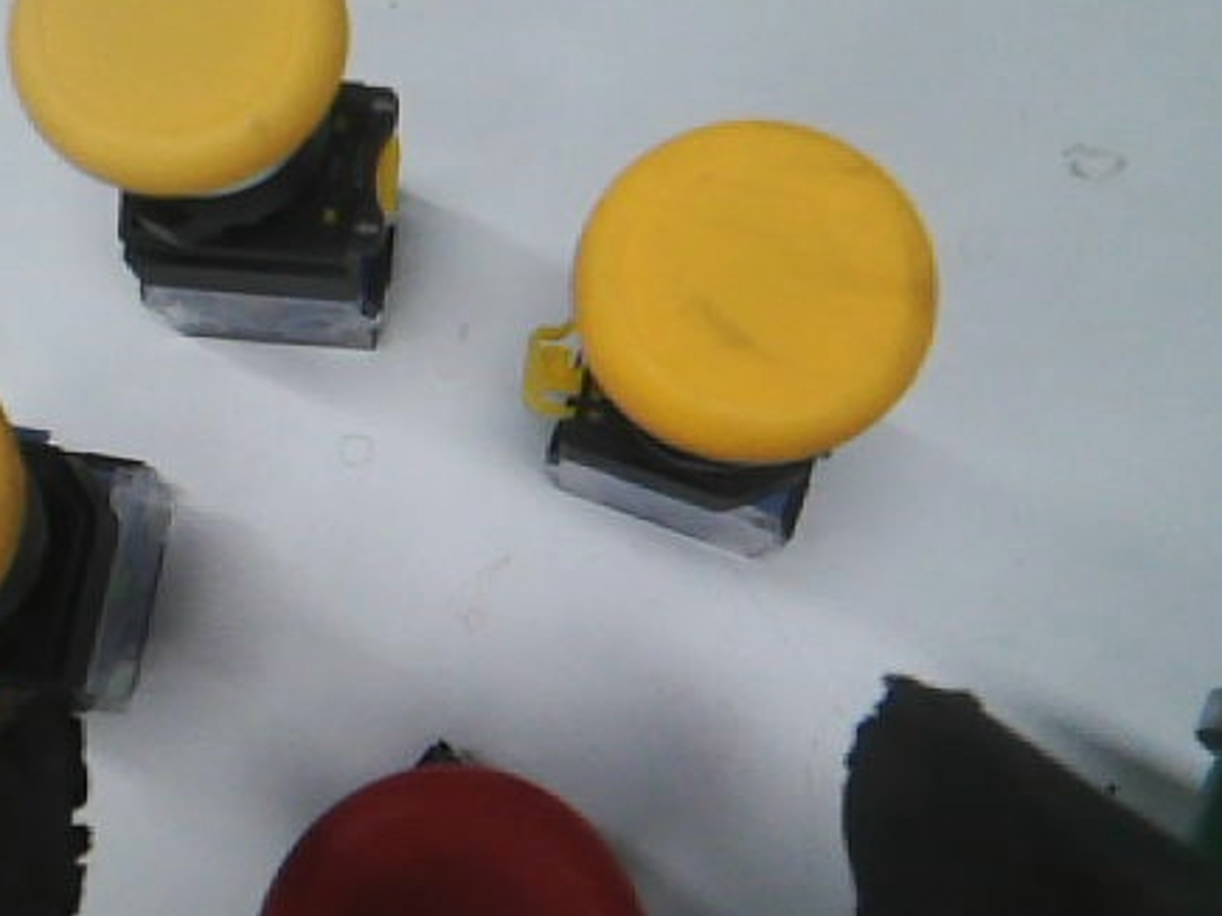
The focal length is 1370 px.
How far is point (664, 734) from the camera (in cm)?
20.8
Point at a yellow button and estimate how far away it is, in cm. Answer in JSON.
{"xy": [754, 265], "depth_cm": 14.5}
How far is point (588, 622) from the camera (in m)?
0.212
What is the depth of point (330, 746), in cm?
20.9
